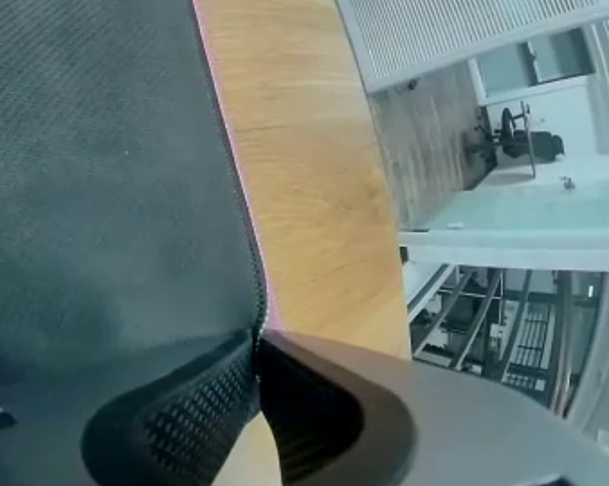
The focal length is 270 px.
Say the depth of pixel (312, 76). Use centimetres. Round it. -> 15
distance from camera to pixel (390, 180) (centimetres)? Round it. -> 187
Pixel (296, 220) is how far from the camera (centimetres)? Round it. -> 15
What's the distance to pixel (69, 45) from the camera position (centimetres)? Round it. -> 6
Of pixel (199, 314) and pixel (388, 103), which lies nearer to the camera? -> pixel (199, 314)
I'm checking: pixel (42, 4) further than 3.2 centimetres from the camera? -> Yes
